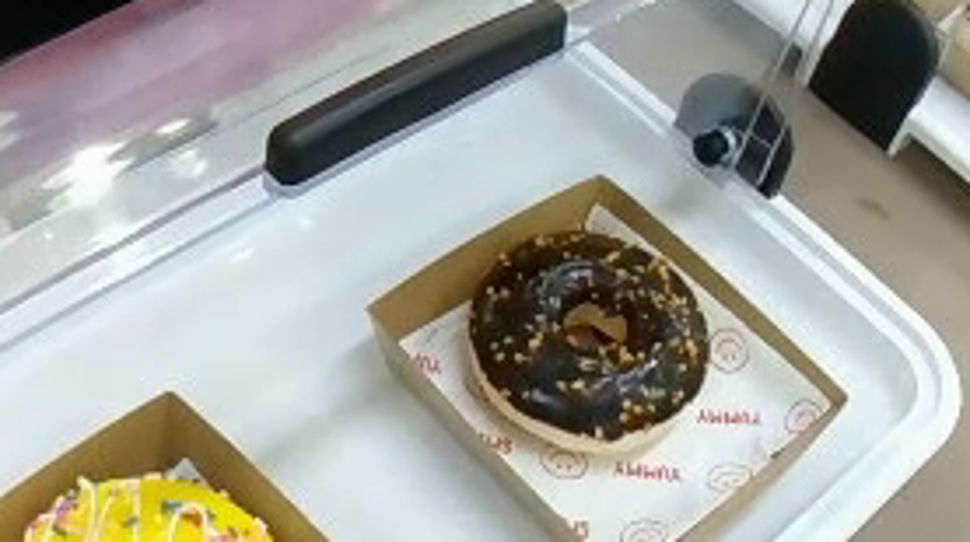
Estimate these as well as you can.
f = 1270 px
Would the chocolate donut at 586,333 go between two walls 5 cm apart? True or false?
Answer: False
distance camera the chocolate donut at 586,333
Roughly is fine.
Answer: 19 in
